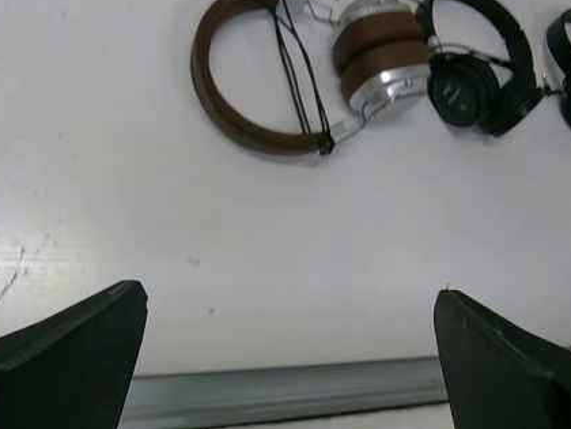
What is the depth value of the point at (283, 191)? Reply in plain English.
Approximately 0.456 meters.
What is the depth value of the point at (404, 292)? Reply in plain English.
Approximately 0.483 meters.
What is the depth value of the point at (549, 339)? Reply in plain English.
Approximately 0.544 meters.
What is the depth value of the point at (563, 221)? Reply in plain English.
Approximately 0.586 meters.
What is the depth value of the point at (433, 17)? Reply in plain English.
Approximately 0.531 meters.
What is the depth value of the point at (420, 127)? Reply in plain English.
Approximately 0.530 meters.
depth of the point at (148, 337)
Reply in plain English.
Estimated at 0.389 meters.
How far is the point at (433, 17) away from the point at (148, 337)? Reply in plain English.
Roughly 0.403 meters in a straight line.
